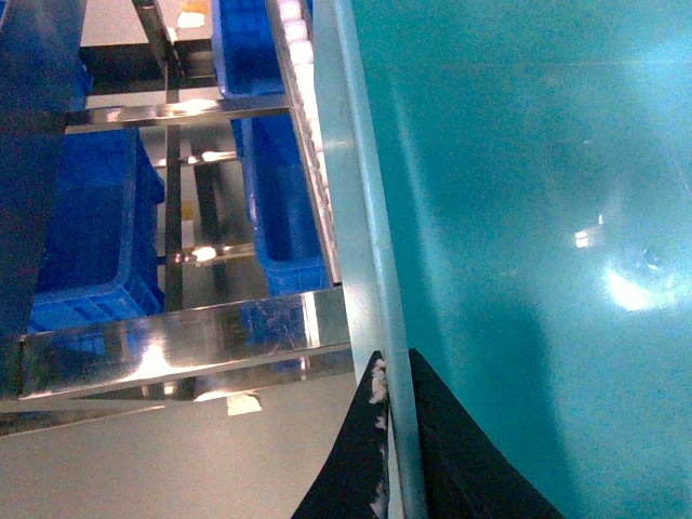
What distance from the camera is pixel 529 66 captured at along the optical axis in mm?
221

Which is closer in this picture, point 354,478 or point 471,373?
point 354,478

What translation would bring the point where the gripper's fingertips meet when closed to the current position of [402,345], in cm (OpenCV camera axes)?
(0.0, -0.8, -1.9)

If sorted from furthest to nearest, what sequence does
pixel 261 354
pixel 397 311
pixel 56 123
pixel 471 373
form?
pixel 56 123 > pixel 261 354 > pixel 471 373 > pixel 397 311

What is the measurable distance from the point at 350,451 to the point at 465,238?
141mm

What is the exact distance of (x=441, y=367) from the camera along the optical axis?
6.89 inches

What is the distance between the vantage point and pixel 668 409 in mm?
185

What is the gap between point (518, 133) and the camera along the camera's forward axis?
8.36 inches

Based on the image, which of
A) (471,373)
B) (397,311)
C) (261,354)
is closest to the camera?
(397,311)

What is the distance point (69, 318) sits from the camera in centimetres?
54.0

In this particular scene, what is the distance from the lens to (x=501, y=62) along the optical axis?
0.714ft

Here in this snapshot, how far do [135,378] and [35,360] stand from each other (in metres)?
0.059

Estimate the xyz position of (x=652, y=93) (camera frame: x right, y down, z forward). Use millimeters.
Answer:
(157, -92, 228)

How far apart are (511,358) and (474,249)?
0.049 m

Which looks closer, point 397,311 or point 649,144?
point 397,311

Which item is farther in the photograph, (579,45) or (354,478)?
(579,45)

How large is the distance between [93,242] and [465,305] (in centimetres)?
71.3

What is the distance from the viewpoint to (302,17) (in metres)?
0.426

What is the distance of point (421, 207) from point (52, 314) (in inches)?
20.39

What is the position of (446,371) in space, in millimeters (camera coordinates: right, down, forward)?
(37, 41, 175)

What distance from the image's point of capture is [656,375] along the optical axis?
18.9cm

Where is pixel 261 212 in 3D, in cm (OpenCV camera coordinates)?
(-12.8, -7.8, 60.2)

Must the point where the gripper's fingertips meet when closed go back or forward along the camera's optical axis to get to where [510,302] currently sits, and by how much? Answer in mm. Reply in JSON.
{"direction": "forward", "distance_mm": 88}

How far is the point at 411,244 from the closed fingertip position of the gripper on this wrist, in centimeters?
9.5

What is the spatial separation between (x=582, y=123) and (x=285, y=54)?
0.285 metres

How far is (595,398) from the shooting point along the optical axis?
18.3cm

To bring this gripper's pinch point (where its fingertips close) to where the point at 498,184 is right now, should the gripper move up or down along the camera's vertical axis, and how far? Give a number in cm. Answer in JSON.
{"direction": "up", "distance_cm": 6.2}
